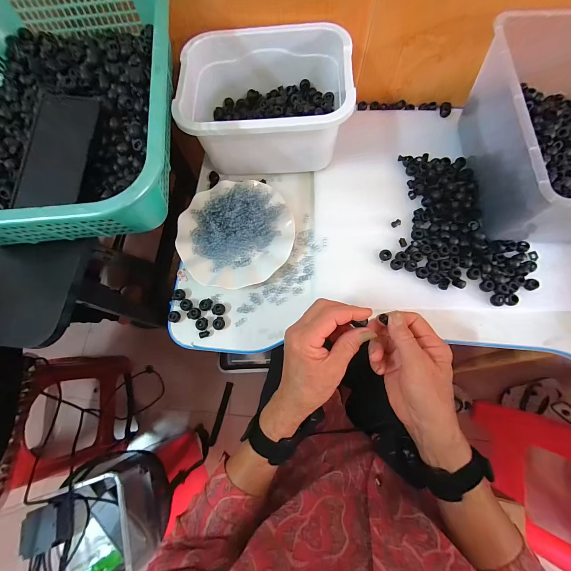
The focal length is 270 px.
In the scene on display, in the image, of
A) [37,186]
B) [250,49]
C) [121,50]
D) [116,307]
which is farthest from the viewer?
[116,307]

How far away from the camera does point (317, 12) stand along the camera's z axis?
42.9 cm

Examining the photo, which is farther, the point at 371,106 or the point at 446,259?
the point at 371,106

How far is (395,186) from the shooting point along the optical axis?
45.1 centimetres

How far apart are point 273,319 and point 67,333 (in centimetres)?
98.4

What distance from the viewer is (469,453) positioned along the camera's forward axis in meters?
0.266

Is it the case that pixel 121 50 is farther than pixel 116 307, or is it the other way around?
pixel 116 307

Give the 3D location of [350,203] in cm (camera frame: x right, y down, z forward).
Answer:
(10.9, -13.7, 44.8)

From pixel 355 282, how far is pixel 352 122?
0.306m

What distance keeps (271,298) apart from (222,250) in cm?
10.9

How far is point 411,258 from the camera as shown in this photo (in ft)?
1.348

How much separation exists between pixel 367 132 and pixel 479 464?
0.508 metres

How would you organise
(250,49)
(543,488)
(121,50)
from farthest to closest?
(543,488), (250,49), (121,50)

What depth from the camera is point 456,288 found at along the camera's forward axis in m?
0.396

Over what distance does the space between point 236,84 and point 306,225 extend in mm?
283

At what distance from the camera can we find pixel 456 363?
0.823m

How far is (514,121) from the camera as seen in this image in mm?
328

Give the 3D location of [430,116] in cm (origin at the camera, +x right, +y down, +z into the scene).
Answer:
(27.2, -31.7, 50.1)

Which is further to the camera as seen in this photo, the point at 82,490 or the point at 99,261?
the point at 82,490

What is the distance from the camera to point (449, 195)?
0.420m

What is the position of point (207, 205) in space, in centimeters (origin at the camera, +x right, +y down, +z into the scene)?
(-12.7, -13.0, 43.8)

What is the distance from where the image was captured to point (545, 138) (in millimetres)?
400

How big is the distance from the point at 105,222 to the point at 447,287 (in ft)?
1.497
